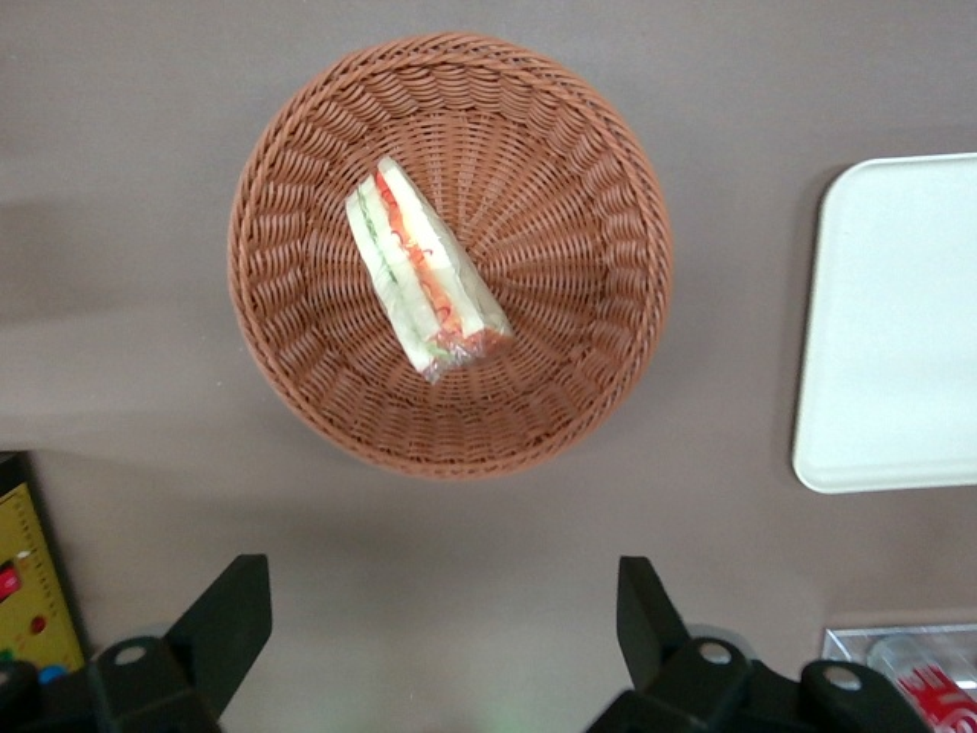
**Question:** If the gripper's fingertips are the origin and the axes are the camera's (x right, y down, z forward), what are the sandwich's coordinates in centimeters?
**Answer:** (-2.9, -11.0, 17.7)

